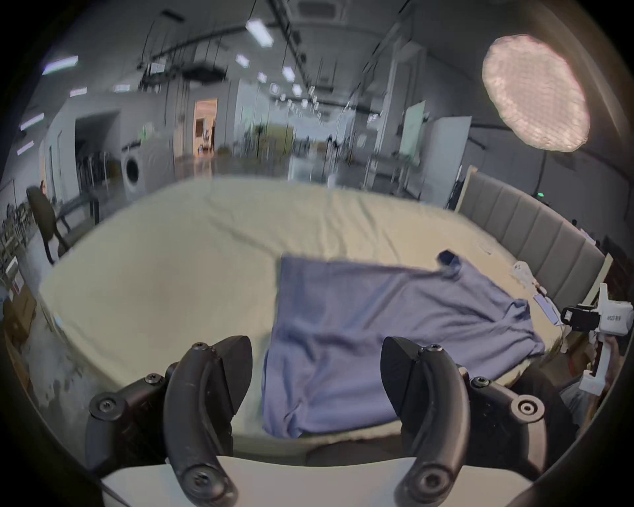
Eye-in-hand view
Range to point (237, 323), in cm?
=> approximately 25.9 centimeters
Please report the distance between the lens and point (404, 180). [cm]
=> approximately 367.4 centimeters
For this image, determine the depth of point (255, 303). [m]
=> approximately 0.299 meters
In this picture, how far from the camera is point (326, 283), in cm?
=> approximately 35.9 centimeters
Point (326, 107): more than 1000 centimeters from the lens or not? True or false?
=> false
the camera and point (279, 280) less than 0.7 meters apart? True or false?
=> true
